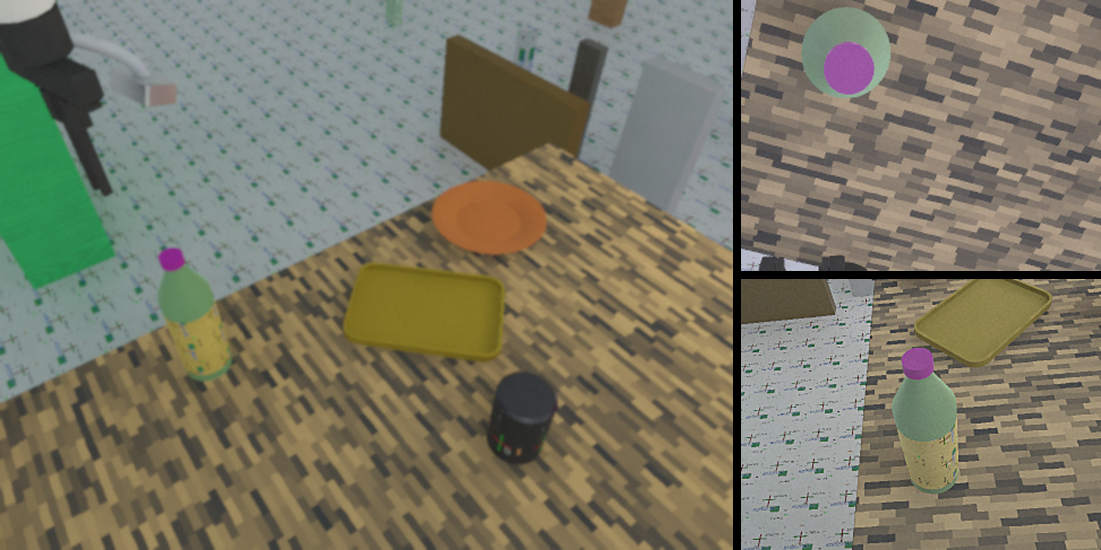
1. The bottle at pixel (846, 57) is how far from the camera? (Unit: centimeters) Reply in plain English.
About 18.8 centimetres from the camera.
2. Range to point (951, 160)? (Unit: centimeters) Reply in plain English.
Maybe 48.8 centimetres.
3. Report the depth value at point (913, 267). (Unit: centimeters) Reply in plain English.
Depth: 54.2 centimetres.
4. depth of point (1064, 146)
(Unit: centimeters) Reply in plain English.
52.0 centimetres.
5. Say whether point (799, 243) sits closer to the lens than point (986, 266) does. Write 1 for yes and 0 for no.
1
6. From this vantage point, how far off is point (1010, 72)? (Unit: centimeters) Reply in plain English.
46.1 centimetres or so.
